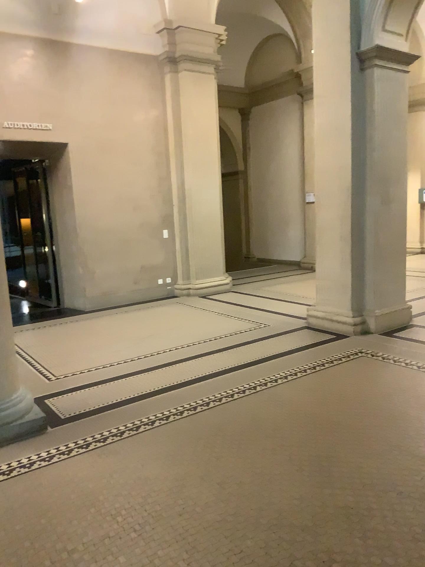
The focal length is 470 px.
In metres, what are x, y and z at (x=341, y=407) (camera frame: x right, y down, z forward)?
(0.98, 0.99, 3.57)

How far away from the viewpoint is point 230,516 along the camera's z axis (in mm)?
2377

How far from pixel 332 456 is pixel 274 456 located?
349 mm

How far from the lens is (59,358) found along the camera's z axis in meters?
4.85

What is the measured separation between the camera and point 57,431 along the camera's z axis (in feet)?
11.2

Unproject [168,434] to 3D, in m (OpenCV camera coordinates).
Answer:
(-0.30, 1.09, 3.28)

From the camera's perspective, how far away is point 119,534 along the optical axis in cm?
230

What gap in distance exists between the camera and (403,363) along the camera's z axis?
4.34m

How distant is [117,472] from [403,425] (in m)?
1.92

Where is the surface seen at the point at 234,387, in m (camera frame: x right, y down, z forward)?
(0.20, 0.95, 4.06)

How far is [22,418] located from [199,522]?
1.68m

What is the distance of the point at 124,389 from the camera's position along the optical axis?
163 inches

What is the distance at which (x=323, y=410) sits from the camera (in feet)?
11.7

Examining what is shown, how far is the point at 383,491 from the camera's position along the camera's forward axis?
2.50 m

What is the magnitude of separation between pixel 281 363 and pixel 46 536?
2.74 meters

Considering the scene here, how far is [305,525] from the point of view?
2.29m
